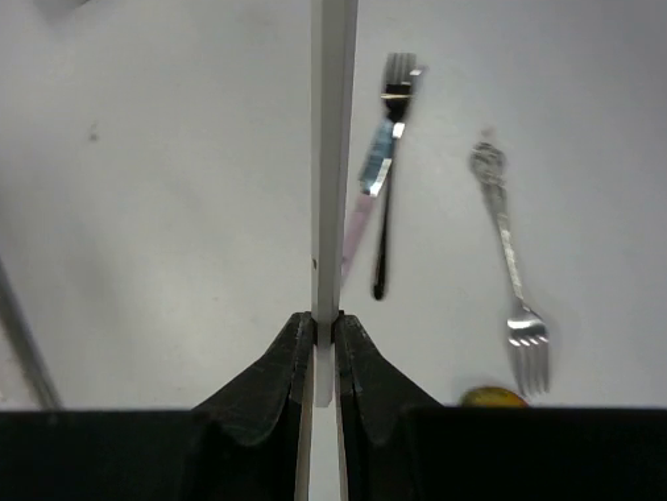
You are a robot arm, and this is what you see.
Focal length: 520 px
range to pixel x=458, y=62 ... 0.436 m
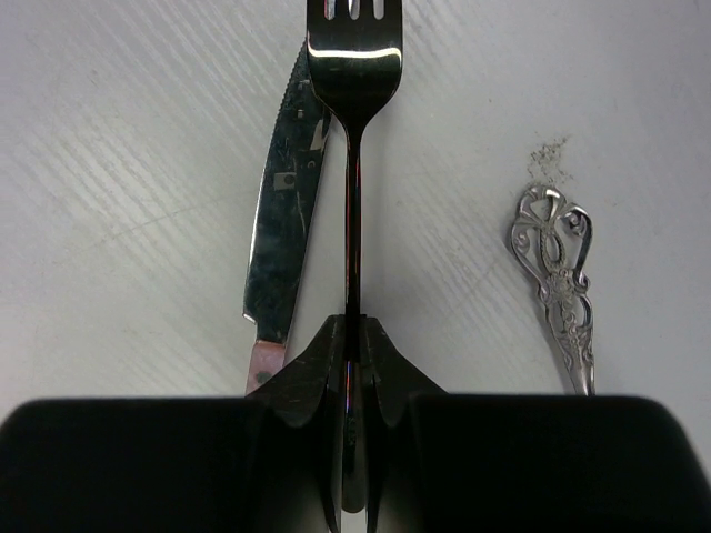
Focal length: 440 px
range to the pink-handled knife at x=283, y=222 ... 0.138 m
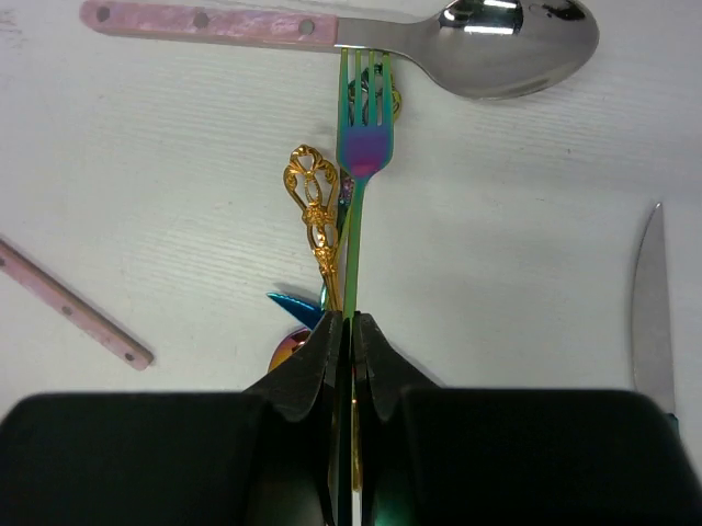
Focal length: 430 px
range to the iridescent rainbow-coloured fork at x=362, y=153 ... 0.163 m
